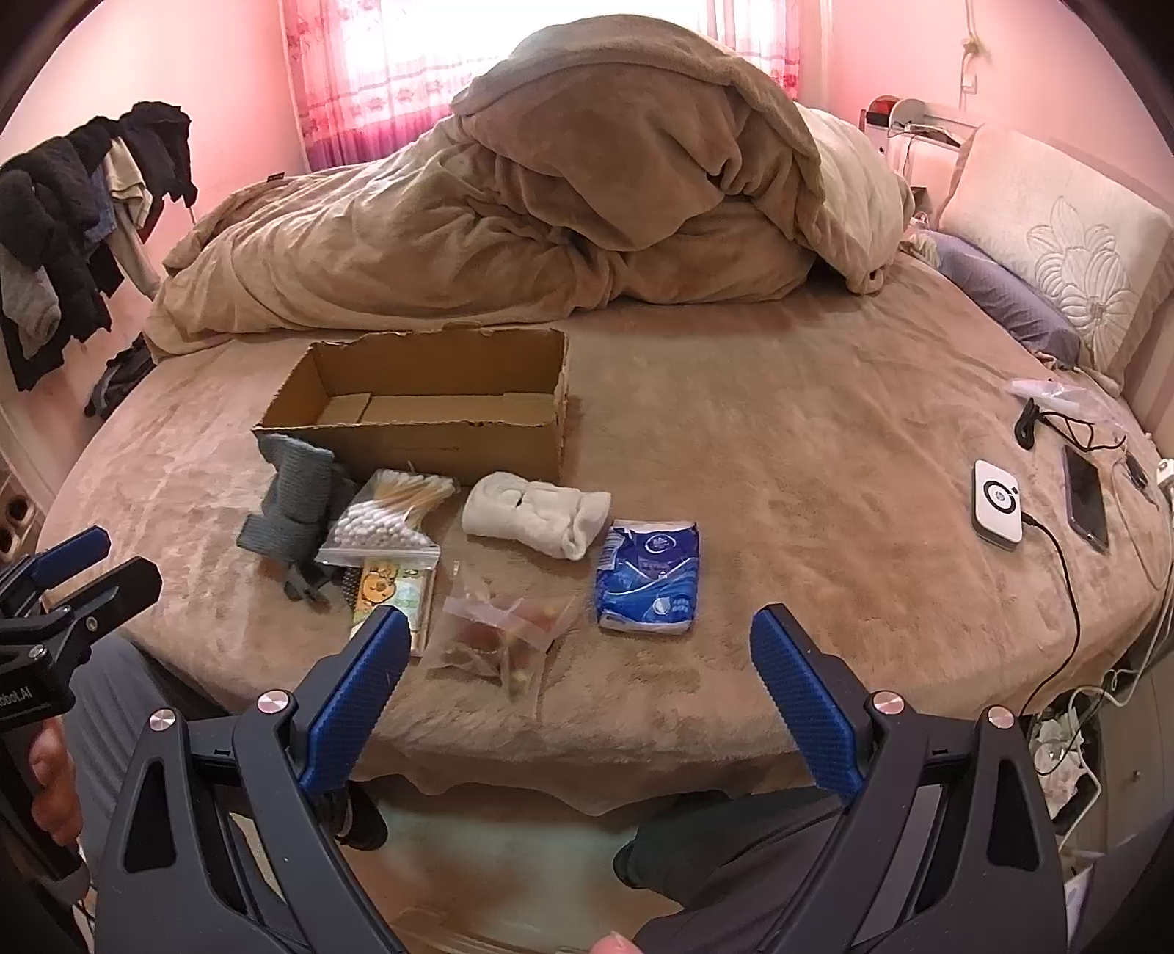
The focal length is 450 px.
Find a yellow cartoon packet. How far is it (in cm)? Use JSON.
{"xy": [392, 587], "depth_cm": 26.4}
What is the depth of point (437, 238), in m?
0.461
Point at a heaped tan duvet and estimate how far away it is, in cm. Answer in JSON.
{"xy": [587, 197], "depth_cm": 40.7}
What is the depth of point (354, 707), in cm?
7.8
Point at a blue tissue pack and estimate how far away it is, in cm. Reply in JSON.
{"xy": [646, 579], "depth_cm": 26.2}
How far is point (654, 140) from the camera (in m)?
0.335
